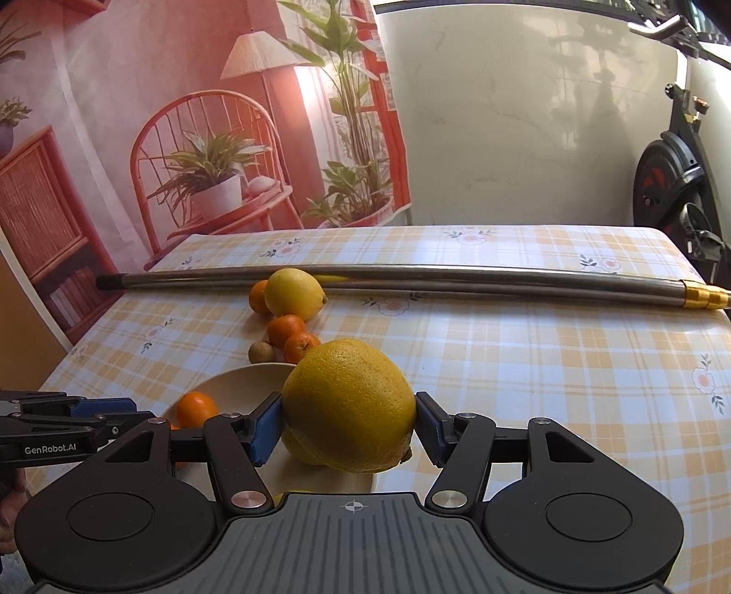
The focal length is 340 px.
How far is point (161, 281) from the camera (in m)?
0.50
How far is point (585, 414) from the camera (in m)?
0.20
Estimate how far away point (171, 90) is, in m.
0.58
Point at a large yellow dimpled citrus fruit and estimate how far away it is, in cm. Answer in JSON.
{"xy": [350, 407], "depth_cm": 11.2}
